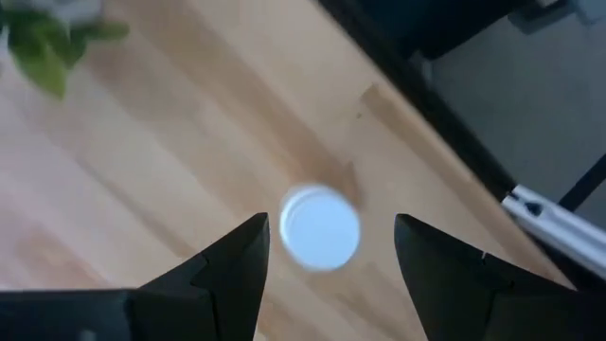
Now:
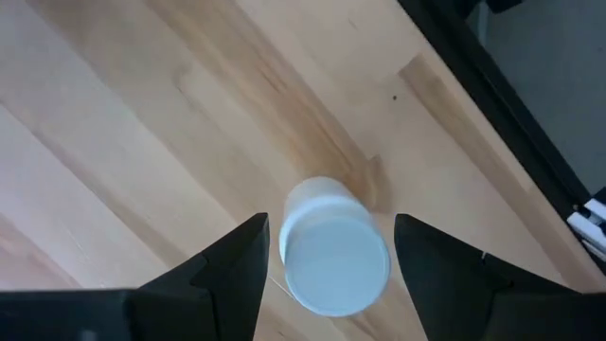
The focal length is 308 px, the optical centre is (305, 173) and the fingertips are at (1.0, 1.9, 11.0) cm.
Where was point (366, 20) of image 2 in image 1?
[332, 59]
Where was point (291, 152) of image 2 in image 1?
[281, 162]
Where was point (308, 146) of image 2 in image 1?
[294, 157]
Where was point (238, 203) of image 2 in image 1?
[242, 206]
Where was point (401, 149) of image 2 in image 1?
[369, 155]
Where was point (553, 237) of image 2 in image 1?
[493, 218]
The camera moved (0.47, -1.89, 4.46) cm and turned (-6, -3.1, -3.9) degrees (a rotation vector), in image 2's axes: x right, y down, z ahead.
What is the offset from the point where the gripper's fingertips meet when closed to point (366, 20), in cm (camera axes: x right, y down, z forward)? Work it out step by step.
In image 1: (332, 59)
Lens distortion: small
Without the rotation = (332, 59) rotated by (6, 3.1, 3.9) degrees = (360, 23)
Parallax in x = 360 - 366 = -6 px, too small to triangulate
Depth by eye ≈ 16.7 cm
Right of the camera = (x - centre x) · depth / focal length = (366 - 305) · 16.7 / 308 = 3.3 cm
Down from the camera = (y - centre y) · depth / focal length = (20 - 173) · 16.7 / 308 = -8.3 cm
From the fingertips = (right, down, depth) - fingertips = (3.3, -8.3, 16.7) - (1.0, 1.9, 11.0) = (2.3, -10.2, 5.7) cm
Would the fingertips close on that exact spot? no
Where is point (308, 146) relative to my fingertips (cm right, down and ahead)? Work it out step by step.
In image 1: (294, 157)
Lens distortion: small
Without the rotation = (294, 157) rotated by (6, 3.1, 3.9) degrees = (313, 124)
Parallax in y = 124 - 146 = -22 px
Pixels from centre = 124 - 173 = -49 px
Depth = (focal length · move down - pixels from centre · move ahead) / parallax = (308 · (-1.89) - (-49) · 4.46) / (-22) = (-582.12 - (-218.54)) / (-22) = -363.58 / (-22) = 16.5 cm
Right of the camera = (x - centre x) · depth / focal length = (308 - 305) · 16.5 / 308 = 0.2 cm
Down from the camera = (y - centre y) · depth / focal length = (146 - 173) · 16.5 / 308 = -1.4 cm
From the fingertips = (right, down, depth) - fingertips = (0.2, -1.4, 16.5) - (1.0, 1.9, 11.0) = (-0.8, -3.3, 5.5) cm
Would the fingertips close on that exact spot? no
